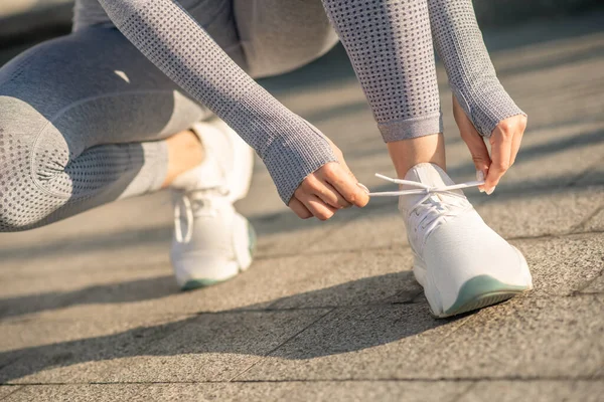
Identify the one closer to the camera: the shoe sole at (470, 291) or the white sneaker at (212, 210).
shoe sole
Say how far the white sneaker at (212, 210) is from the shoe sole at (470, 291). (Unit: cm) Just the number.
48
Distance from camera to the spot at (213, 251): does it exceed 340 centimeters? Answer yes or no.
No
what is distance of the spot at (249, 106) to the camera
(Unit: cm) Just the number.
109
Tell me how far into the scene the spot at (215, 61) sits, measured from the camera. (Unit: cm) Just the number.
111
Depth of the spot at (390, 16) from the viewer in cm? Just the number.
104
